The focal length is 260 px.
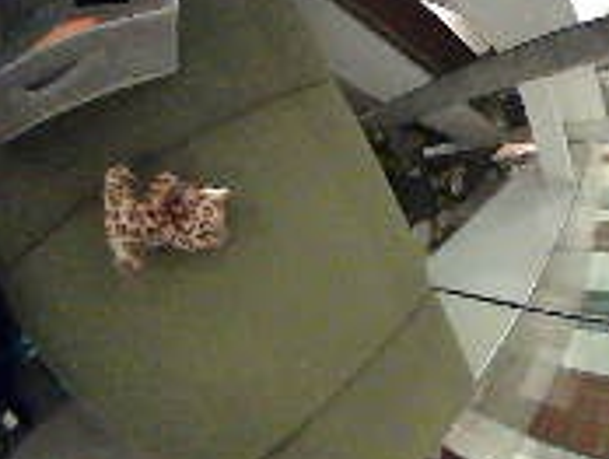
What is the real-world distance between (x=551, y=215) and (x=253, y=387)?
4.318m

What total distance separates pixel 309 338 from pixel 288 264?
152 millimetres

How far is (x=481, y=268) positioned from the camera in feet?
8.935

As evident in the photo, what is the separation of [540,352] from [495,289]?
926mm

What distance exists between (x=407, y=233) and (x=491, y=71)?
4.598 metres

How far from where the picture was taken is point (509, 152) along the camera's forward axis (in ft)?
16.313

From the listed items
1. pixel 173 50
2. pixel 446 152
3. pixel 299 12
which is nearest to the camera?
pixel 173 50

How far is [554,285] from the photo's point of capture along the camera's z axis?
2065 mm

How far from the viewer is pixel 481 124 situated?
16.003 feet

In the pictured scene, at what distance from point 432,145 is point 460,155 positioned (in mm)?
800

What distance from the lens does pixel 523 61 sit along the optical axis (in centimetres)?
257.5

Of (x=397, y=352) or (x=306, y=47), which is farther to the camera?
(x=397, y=352)

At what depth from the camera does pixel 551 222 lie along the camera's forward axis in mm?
2599

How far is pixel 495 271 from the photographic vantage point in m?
2.521

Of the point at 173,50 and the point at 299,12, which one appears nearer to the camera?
the point at 173,50

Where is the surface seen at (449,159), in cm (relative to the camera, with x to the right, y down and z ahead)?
(349.2, -171.9, 556.5)

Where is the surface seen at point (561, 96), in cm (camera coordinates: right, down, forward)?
(501.1, -270.0, 315.6)

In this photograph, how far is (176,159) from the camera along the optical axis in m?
0.394

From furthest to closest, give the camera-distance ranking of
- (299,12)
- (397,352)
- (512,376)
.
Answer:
(512,376) → (397,352) → (299,12)

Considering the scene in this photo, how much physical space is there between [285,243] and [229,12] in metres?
0.457

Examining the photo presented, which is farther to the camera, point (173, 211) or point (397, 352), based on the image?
point (397, 352)

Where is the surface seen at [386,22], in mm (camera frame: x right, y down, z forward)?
(1322, -3747, 3717)

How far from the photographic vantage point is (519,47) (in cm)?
252.7
